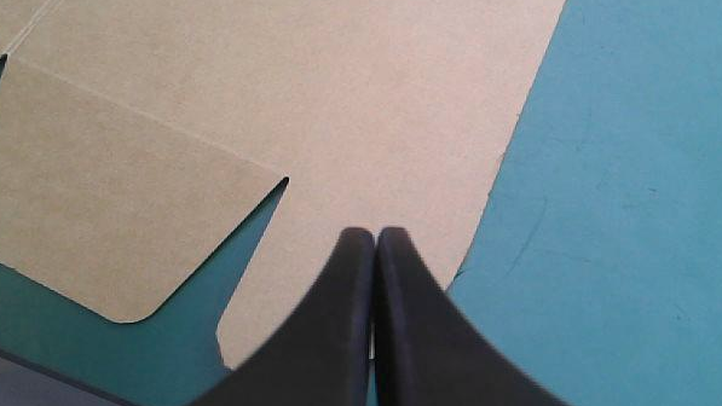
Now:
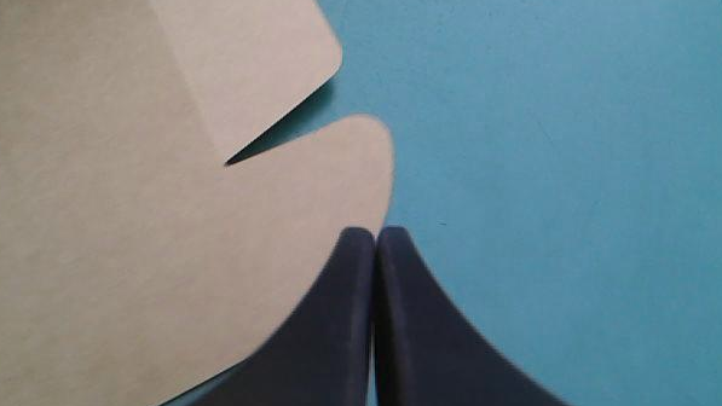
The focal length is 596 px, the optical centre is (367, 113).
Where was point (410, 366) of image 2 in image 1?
on the gripper
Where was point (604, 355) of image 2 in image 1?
out of view
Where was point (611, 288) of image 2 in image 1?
out of view
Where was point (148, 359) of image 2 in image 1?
hidden
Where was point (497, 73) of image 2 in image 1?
out of view
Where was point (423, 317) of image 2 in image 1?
on the gripper
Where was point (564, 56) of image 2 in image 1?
out of view
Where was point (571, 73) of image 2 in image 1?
out of view
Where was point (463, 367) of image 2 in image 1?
on the gripper
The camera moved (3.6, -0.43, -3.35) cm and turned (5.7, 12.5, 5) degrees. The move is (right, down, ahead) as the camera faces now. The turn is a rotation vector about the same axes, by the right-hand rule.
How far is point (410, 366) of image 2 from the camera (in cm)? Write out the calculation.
Match in image 1: it moves with the camera, so can't triangulate
Depth ≈ 7.3 cm
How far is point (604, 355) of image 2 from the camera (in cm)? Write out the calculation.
Match in image 1: out of view, so can't triangulate
Depth ≈ 34.8 cm
